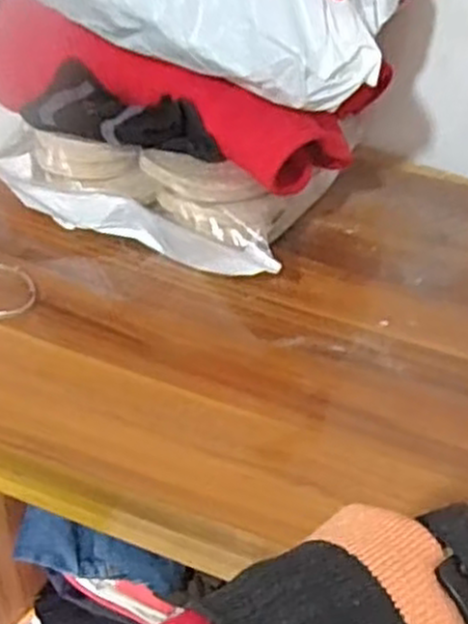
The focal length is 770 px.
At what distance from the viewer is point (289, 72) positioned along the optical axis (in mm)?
575

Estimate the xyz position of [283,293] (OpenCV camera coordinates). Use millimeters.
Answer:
(42, -13, 652)

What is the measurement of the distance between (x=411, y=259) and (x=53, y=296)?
317mm

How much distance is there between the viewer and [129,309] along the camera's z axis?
616 mm

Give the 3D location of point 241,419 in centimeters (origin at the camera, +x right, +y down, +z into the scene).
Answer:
(0.6, 7.4, 52.0)

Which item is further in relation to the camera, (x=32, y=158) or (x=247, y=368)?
(x=32, y=158)

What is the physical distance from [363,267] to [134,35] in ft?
0.849

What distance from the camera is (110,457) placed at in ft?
1.571

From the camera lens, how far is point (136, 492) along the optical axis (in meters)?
0.471

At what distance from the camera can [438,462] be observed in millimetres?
495

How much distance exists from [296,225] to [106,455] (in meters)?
0.351

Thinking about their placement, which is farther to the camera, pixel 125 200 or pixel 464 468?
pixel 125 200

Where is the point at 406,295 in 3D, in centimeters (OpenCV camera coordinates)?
(14.7, -1.2, 66.2)

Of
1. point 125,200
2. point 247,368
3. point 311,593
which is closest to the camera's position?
point 311,593

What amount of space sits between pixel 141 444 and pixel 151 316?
0.479ft

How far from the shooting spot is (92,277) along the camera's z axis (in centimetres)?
64.4

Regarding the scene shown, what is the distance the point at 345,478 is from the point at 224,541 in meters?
0.089

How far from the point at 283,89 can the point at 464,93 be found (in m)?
0.309

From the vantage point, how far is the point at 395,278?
0.680m

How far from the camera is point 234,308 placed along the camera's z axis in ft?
2.063

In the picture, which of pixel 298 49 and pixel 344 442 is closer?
pixel 344 442

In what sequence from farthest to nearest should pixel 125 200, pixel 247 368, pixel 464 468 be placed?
pixel 125 200, pixel 247 368, pixel 464 468

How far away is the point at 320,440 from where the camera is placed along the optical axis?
0.511 metres
